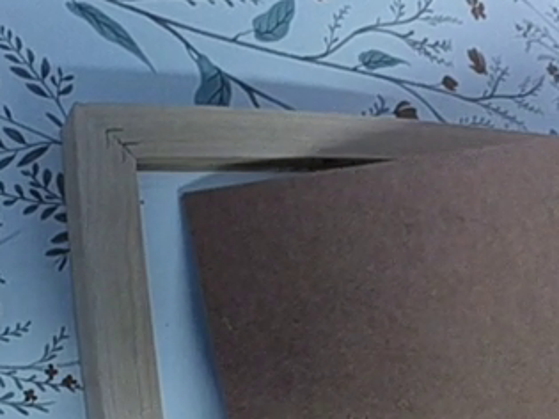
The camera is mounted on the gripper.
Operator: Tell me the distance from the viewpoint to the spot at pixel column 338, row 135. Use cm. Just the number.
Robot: 22.1
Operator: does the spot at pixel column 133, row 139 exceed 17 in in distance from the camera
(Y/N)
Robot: N
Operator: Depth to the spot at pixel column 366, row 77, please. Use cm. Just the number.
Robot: 27.1
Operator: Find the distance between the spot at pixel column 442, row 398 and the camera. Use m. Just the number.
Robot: 0.176
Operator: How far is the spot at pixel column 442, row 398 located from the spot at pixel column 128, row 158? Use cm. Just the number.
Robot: 12.1
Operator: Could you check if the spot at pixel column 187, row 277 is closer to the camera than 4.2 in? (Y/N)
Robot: N
